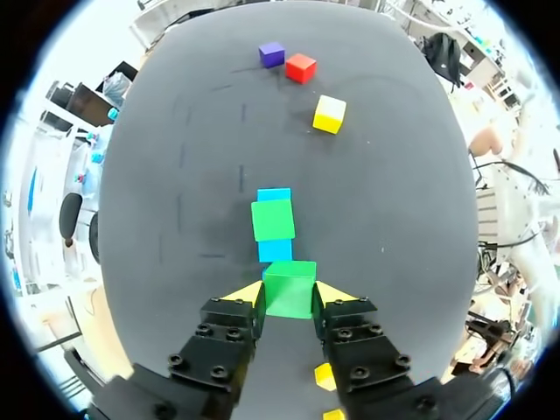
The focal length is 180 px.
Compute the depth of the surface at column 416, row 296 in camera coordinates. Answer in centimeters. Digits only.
18.5
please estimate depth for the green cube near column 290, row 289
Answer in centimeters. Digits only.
10.5
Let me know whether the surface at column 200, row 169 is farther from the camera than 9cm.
yes
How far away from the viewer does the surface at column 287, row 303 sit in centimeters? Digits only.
10.6
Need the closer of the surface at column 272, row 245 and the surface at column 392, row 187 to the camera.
surface at column 272, row 245
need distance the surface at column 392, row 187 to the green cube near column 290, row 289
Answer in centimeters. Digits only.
17.3
